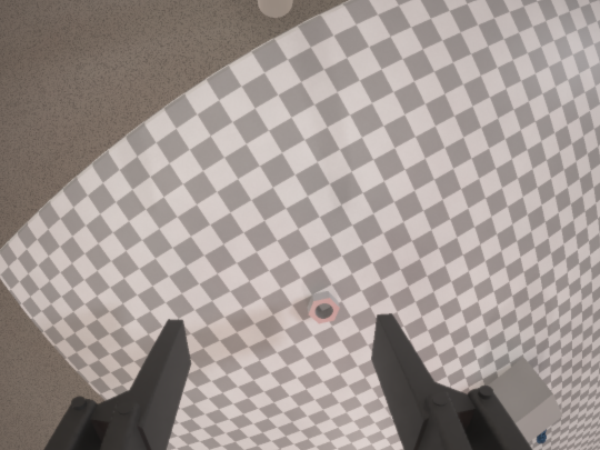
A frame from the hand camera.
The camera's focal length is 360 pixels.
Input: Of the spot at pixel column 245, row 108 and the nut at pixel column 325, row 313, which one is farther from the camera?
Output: nut at pixel column 325, row 313
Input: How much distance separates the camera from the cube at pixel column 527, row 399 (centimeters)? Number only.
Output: 16.7
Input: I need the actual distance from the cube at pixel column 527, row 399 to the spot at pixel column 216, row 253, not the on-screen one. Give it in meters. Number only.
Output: 0.197
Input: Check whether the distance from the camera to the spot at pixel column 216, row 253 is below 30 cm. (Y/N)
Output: Y
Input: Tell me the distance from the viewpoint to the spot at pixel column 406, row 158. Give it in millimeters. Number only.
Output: 147
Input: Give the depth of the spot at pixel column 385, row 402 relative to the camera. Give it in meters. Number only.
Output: 0.193
